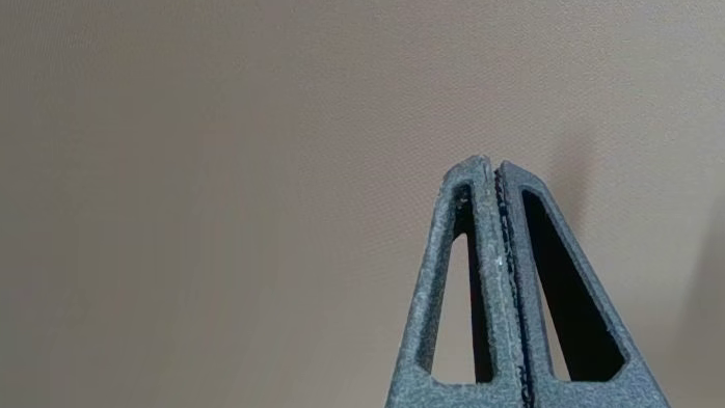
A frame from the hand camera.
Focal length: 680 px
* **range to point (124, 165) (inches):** 18.0
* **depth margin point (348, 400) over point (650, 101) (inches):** 8.4
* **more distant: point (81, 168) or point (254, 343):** point (254, 343)
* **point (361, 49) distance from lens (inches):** 15.4
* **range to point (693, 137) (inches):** 16.1
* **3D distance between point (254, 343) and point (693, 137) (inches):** 14.5
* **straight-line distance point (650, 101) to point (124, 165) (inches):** 13.3
